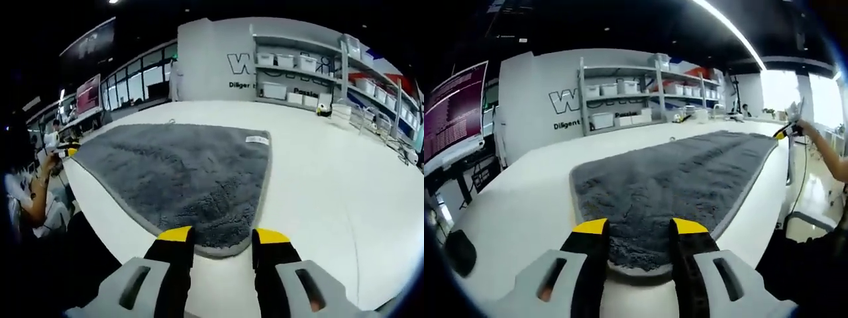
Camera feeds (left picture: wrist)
Between the spot at <200, 66> and the white label at <256, 139>, what's the distance?
A) 1.09 m B) 1.80 m C) 4.90 m D) 2.96 m

D

Between the towel at <172, 172> and the spot at <196, 48>, what's the distance?
A) 6.75 m B) 1.52 m C) 3.20 m

C

Between the spot at <181, 76> and the spot at <143, 56>, what's the distance?
A) 4.20 m B) 7.20 m C) 12.33 m D) 2.45 m

D

Between the spot at <319, 210> and the spot at <207, 77>, what's the distance?
A) 1.91 m B) 0.74 m C) 3.07 m D) 1.19 m

C

what depth is the towel at <172, 172> at
A) 0.11 m B) 0.06 m C) 0.03 m D) 0.20 m

D

